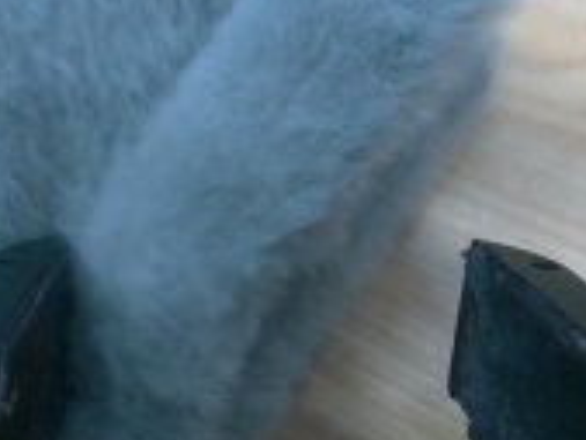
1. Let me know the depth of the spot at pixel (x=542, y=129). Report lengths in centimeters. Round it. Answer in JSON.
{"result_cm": 15}
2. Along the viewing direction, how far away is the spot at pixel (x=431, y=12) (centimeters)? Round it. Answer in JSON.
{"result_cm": 10}
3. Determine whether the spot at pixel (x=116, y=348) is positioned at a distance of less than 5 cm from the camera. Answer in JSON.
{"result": false}
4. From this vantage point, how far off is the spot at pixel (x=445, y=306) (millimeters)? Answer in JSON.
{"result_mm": 138}
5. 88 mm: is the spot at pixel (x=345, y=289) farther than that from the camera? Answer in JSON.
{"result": true}
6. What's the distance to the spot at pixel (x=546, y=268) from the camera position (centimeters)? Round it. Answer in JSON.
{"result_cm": 9}
